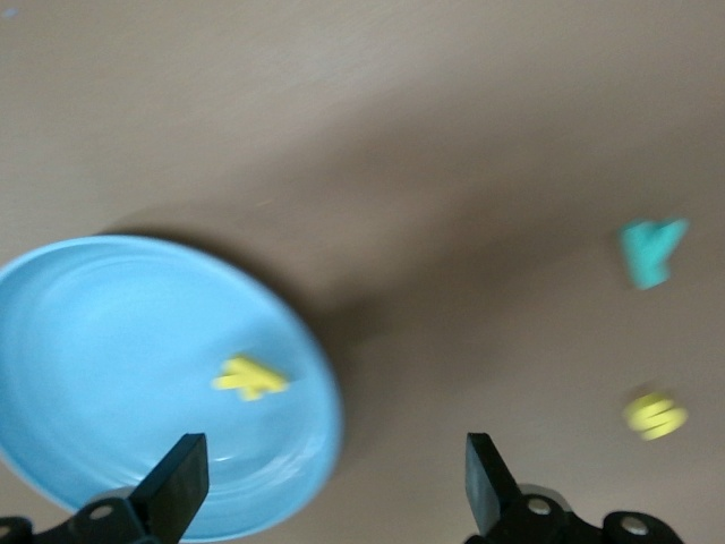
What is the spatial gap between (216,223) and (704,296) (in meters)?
0.253

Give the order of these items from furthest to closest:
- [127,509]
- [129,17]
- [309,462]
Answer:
1. [309,462]
2. [129,17]
3. [127,509]

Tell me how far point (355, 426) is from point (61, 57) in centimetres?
23.8

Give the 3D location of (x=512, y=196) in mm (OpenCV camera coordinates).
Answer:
(70, -39, 211)

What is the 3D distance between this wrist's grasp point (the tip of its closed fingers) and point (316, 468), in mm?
92

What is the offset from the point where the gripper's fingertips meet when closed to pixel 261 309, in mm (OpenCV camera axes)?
(-43, -46, 58)

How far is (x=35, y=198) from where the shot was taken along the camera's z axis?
0.219 metres

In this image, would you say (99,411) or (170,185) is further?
(99,411)

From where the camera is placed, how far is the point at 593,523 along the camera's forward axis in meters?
0.284

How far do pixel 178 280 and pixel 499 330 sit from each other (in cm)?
17.0

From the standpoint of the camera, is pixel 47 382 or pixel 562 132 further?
pixel 47 382

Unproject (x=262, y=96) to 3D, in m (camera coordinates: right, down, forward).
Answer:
(-0.047, -0.082, 0.198)

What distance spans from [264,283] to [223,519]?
0.154 m

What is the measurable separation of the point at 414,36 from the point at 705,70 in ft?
0.415

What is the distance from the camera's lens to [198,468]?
0.469 feet

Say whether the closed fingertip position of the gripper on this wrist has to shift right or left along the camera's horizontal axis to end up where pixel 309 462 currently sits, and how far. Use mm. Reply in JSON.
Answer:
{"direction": "left", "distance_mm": 21}

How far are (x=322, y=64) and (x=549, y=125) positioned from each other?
0.106 metres

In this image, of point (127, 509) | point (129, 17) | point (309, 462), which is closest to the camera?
point (127, 509)

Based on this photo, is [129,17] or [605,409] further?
[605,409]

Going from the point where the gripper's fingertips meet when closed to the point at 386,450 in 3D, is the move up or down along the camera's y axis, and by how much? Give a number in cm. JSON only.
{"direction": "down", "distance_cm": 4.4}

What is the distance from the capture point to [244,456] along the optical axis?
0.263 metres

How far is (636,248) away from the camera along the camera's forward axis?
0.701 feet

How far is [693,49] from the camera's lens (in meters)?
0.185

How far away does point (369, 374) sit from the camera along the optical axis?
0.249 meters

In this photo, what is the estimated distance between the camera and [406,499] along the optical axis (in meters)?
0.283

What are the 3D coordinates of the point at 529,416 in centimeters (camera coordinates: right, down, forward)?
(9.6, 8.2, 25.6)

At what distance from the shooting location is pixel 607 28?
0.184 m
